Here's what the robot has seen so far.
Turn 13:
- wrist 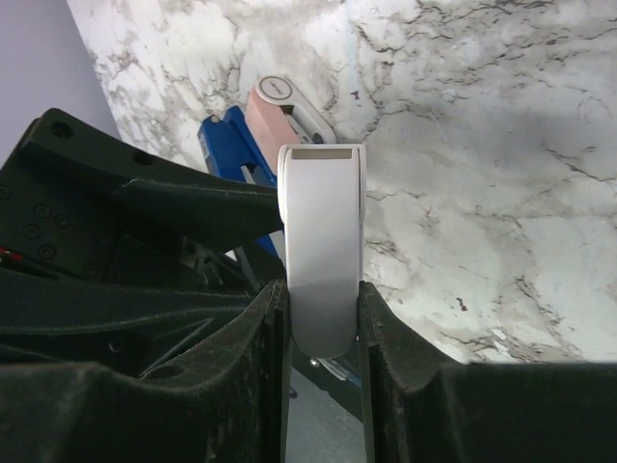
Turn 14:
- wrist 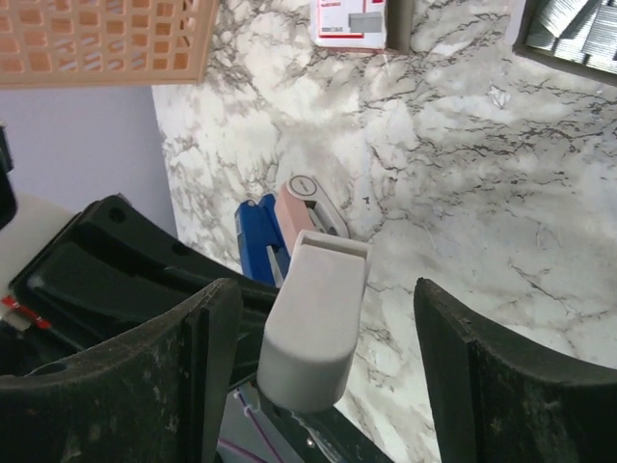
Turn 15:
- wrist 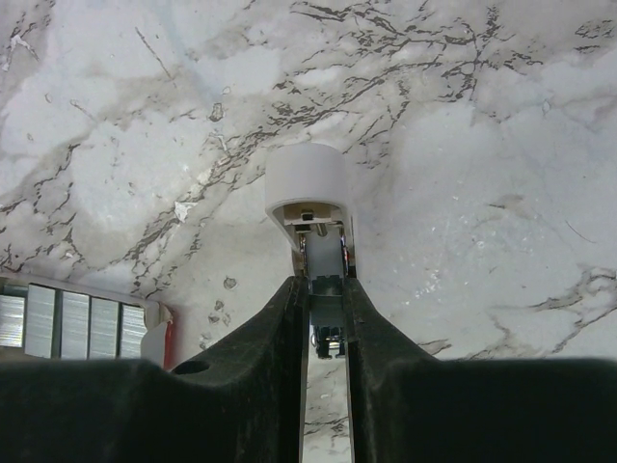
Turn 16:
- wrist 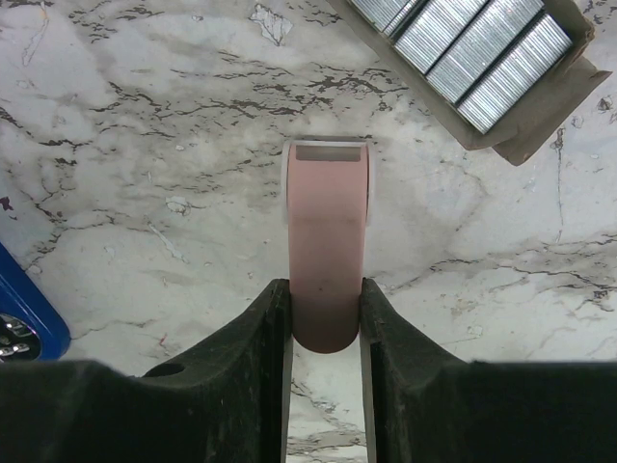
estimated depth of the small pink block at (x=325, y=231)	11.6 centimeters
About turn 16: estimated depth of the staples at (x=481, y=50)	11.5 centimeters
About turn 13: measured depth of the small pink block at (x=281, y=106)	26.8 centimeters
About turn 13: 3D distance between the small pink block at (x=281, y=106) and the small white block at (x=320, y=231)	16.1 centimeters
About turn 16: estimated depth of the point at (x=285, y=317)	11.8 centimeters
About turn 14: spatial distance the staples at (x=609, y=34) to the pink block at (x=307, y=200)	21.2 centimeters
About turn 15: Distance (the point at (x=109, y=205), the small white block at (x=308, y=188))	12.0 centimeters
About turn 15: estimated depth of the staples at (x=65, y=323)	19.2 centimeters
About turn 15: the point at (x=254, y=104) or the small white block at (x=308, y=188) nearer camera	The small white block at (x=308, y=188)
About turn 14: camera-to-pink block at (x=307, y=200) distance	31.2 centimeters
